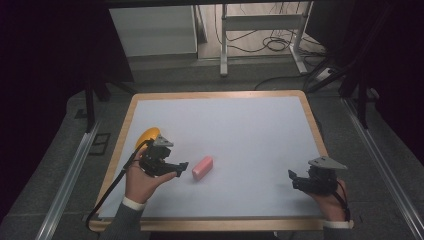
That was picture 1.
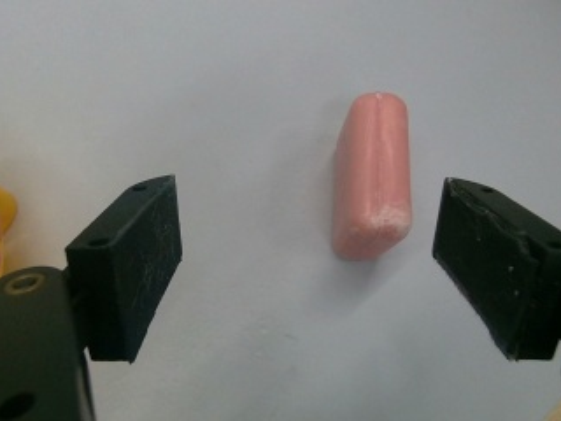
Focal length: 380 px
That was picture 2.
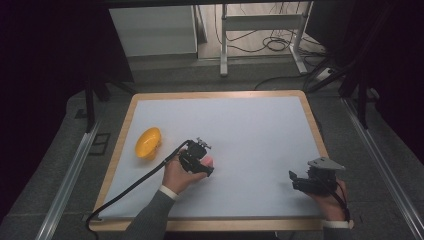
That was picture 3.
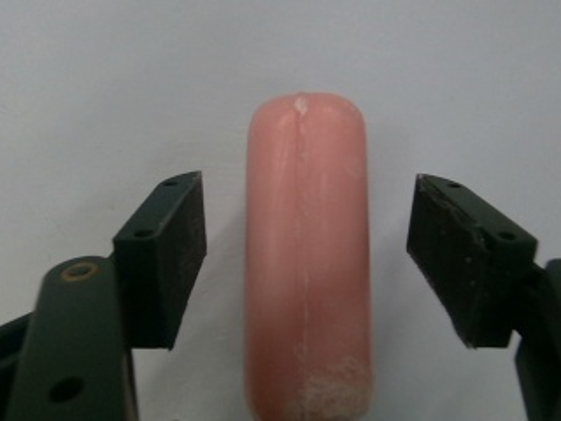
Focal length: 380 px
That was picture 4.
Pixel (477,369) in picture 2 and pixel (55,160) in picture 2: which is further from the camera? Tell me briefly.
Probably pixel (55,160) in picture 2.
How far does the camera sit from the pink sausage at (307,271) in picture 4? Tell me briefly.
It's 8.7 cm away.
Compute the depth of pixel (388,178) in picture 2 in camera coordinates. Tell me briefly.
About 17.7 cm from the camera.
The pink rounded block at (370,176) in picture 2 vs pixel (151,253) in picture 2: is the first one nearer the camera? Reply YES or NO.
NO
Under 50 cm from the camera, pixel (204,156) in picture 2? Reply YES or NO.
YES
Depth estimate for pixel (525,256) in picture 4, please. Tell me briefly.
The depth is 7.1 cm.
